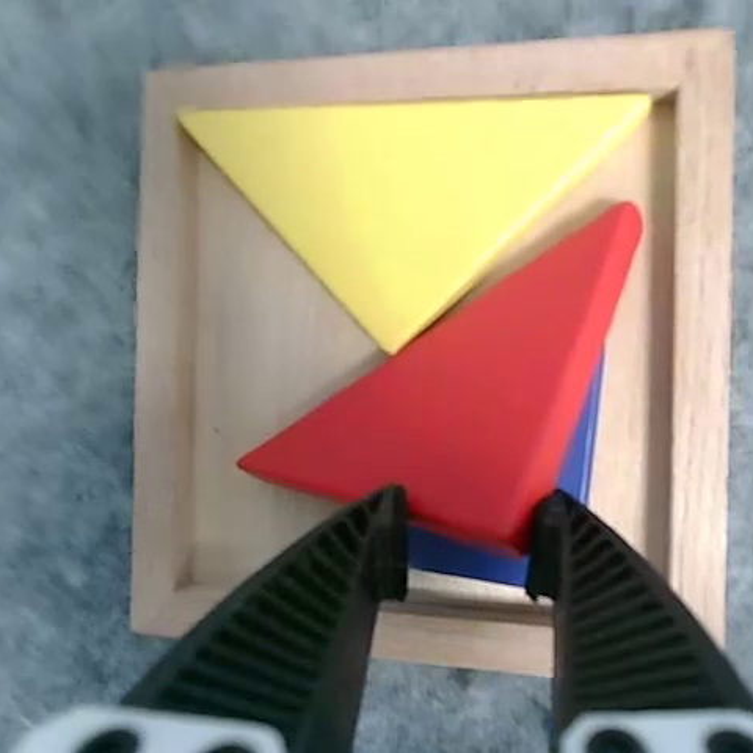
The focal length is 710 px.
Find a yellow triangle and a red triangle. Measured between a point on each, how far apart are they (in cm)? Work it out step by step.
Yellow triangle: at (400, 196), depth ≈ 14.3 cm
Red triangle: at (463, 419), depth ≈ 12.5 cm
Gap in the image plane ≈ 4.6 cm
Depth gap = 14.3 - 12.5 = 1.8 cm
Distance = √(gap in the image plane² + depth gap²) = √(4.6² + 1.8²) = 4.9 cm
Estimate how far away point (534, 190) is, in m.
0.138
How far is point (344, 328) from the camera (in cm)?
15.1
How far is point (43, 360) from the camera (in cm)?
16.7
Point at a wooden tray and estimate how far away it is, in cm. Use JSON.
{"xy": [247, 344], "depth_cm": 15.4}
